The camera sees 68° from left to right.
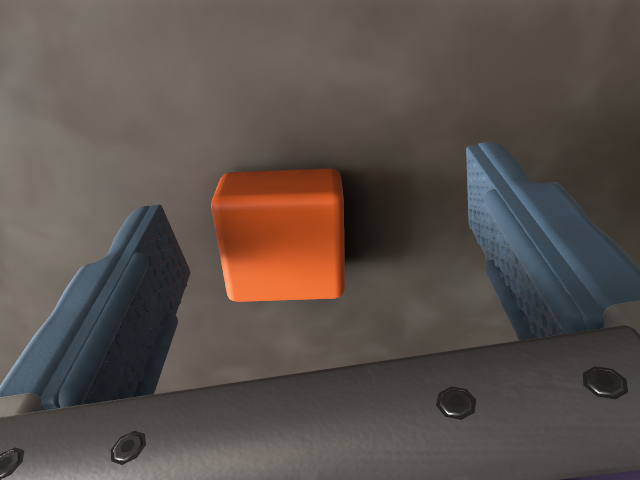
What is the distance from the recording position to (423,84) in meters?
0.165

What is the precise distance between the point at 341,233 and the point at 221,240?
43 millimetres

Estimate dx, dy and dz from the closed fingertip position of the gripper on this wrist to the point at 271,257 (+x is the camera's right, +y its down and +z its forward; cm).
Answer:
(-1.7, 1.5, 1.9)

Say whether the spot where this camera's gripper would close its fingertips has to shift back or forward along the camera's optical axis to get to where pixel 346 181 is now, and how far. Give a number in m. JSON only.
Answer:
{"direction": "forward", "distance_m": 0.032}

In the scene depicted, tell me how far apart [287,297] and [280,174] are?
0.153ft

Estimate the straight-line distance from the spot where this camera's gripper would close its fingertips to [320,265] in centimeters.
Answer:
2.8

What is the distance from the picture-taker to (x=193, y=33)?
0.156 m

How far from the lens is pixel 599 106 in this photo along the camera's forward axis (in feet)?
0.557

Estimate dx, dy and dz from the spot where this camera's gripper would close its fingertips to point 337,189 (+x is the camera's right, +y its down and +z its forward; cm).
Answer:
(0.7, -0.9, 1.1)

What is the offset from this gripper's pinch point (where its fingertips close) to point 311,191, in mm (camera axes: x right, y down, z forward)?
(-2, -8, 10)

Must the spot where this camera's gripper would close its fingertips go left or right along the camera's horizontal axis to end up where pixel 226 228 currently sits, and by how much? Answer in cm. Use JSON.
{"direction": "left", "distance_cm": 3.2}

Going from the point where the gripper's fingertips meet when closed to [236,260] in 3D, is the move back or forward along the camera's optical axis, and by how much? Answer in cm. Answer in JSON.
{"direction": "forward", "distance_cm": 2.0}

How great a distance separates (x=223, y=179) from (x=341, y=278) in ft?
0.187

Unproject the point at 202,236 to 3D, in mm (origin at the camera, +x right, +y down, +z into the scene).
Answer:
(-49, -1, 198)

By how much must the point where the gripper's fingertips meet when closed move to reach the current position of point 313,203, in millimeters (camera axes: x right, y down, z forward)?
(-1, -4, 8)

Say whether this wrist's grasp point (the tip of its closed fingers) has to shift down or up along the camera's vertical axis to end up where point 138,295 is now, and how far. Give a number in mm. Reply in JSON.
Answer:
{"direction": "down", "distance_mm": 23}

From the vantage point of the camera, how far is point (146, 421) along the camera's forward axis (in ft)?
0.218

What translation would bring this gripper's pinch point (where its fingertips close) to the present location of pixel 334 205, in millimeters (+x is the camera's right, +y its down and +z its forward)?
(6, -3, 8)

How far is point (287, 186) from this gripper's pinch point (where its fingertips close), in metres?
0.020

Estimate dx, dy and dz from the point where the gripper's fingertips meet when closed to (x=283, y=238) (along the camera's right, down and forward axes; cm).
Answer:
(-1.2, 0.8, 1.5)
